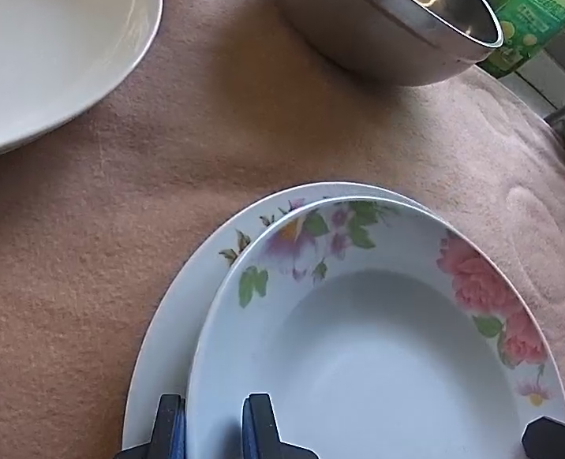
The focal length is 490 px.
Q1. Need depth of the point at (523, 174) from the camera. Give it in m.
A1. 0.340 meters.

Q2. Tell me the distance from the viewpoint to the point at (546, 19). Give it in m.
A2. 0.380 meters.

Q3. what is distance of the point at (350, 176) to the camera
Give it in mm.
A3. 229 millimeters.

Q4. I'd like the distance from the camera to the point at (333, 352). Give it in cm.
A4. 16.9 centimeters.

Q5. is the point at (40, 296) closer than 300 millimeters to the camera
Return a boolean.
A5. True

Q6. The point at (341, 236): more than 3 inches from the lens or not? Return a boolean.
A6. True

